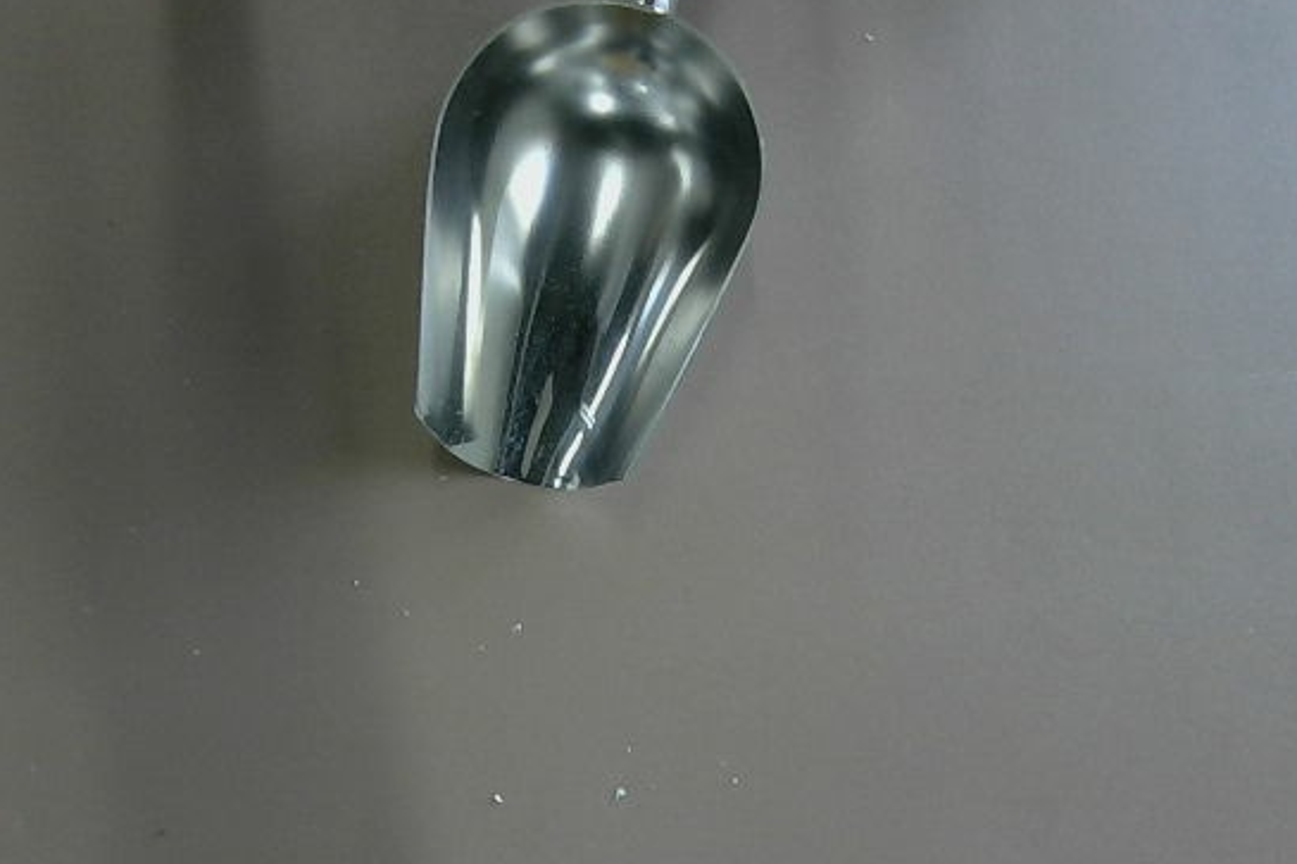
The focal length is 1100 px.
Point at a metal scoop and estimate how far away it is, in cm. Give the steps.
Location: (589, 251)
Edges: (433, 160), (760, 182)
Apparent size = √((760 - 433)² + (182 - 160)²) = 328 px
True size ≈ 9.6 cm
Depth = focal length · true size / apparent size = 1100 · 9.6 / 328 = 32.2 cm
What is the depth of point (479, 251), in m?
0.329
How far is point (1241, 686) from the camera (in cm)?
37.3
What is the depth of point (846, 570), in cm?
36.3
